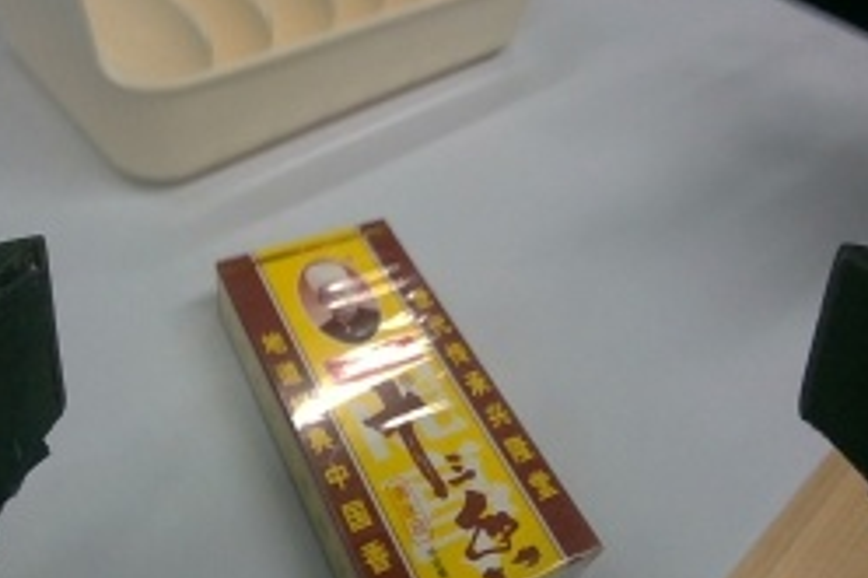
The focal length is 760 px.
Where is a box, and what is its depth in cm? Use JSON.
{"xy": [449, 527], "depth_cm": 18.3}
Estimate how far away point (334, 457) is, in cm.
19.2
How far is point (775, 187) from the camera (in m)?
0.332
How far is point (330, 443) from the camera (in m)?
0.194
